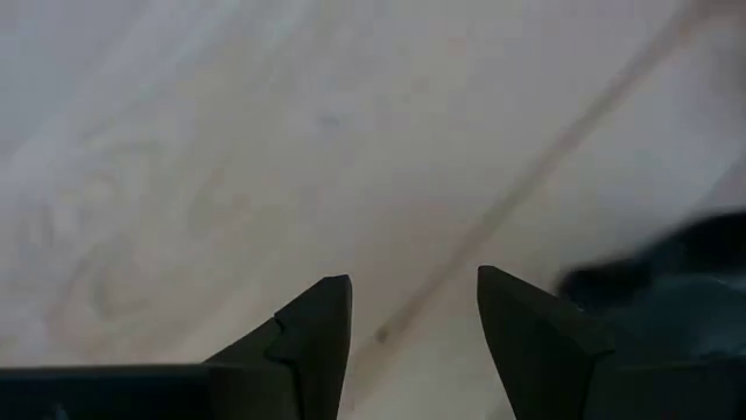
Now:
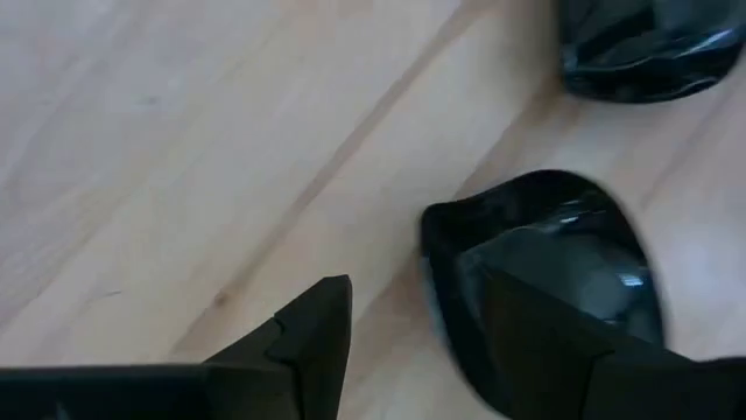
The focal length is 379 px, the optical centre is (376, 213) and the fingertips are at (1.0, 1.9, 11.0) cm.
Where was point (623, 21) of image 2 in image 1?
out of view
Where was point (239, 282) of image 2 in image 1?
[401, 322]
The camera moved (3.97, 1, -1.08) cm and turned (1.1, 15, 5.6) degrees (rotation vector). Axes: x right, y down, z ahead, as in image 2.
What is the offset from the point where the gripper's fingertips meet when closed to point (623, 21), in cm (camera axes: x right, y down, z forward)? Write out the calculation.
Same point in image 1: out of view, so can't triangulate
Depth ≈ 13.5 cm
Right of the camera = (x − centre x) × depth / focal length = (623 − 376) × 13.5 / 379 = 8.8 cm
Down from the camera = (y − centre y) × depth / focal length = (21 − 213) × 13.5 / 379 = -6.8 cm
Offset = (right, down, depth) − fingertips = (8.8, -6.8, 13.5) − (1.0, 1.9, 11.0) = (7.8, -8.7, 2.5) cm
Is that point where the fingertips would close? no
